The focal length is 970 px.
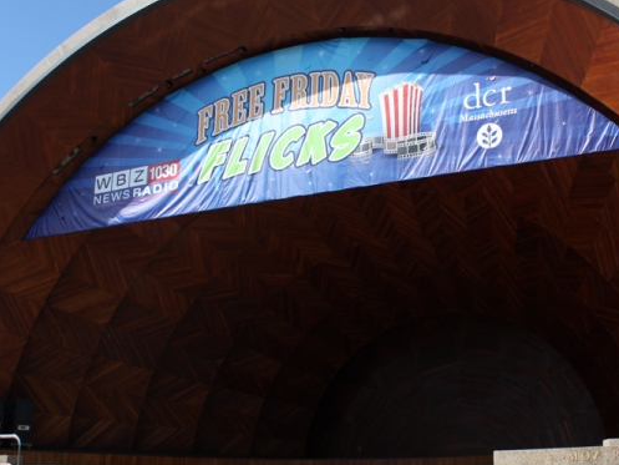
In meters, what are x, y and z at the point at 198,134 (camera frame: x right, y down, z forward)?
(-2.07, -1.85, 18.40)

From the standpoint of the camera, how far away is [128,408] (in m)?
22.7

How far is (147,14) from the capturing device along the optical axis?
1794 cm

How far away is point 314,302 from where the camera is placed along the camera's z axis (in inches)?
929

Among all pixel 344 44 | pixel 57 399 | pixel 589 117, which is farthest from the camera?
pixel 57 399

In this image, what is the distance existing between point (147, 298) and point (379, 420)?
7.21m

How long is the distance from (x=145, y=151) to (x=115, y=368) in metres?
5.70

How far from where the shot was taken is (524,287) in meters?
21.1

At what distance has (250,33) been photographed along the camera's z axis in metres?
18.1

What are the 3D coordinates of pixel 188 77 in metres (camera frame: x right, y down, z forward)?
(-2.34, -3.00, 19.00)

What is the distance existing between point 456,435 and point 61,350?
31.5 feet

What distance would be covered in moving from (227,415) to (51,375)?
482 centimetres

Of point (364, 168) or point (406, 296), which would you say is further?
point (406, 296)

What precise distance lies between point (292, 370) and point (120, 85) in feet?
30.9

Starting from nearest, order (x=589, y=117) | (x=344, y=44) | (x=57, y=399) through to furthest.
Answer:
(x=589, y=117) → (x=344, y=44) → (x=57, y=399)

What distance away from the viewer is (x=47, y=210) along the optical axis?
20.3 meters

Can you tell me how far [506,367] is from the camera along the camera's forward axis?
23.5 meters

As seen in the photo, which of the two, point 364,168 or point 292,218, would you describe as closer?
point 364,168

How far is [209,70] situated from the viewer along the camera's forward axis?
743 inches

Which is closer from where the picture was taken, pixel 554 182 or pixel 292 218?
pixel 554 182

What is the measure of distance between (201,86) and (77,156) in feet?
10.0

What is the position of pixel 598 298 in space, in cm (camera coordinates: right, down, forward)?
(576, 132, 1914)

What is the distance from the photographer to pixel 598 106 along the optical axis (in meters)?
14.8
